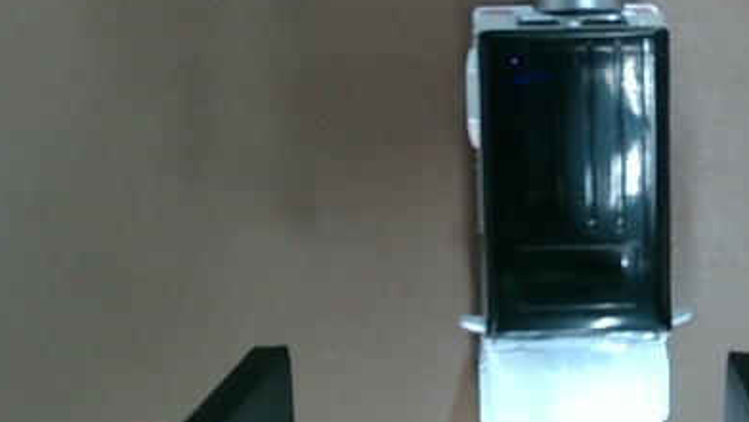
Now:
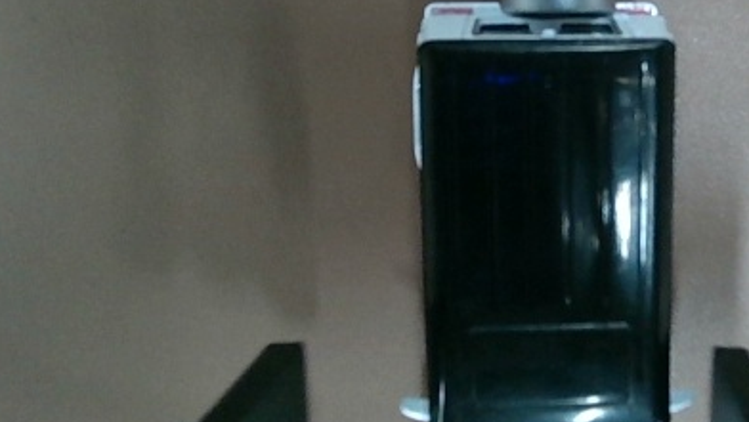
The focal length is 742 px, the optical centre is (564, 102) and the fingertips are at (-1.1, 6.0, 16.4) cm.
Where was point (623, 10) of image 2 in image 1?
[631, 9]
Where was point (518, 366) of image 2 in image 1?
[553, 278]
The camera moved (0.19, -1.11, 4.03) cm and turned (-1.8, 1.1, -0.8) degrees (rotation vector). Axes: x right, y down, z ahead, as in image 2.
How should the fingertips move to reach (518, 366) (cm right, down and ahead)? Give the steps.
Match in image 1: (553, 278)
Lens distortion: small
Corrected for the turn = (553, 278) rotated by (1.8, -1.1, 0.8) degrees = (537, 253)
Shift in y = 253 − 366 = -113 px
Pixels from centre = 253 − 102 = 151 px
Depth = (focal length × move down − pixels from centre × move ahead) / shift = (742 × (-1.11) − 151 × 4.03) / (-113) = (-823.62 − 608.53) / (-113) = -1432.15 / (-113) = 12.7 cm
Right of the camera = (x − centre x) × depth / focal length = (518 − 564) × 12.7 / 742 = -0.8 cm
Down from the camera = (y − centre y) × depth / focal length = (366 − 102) × 12.7 / 742 = 4.5 cm
From the fingertips = (right, down, depth) − fingertips = (-0.8, 4.5, 12.7) − (-1.1, 6.0, 16.4) = (0.3, -1.5, -3.7) cm
Would the fingertips close on that exact spot? no
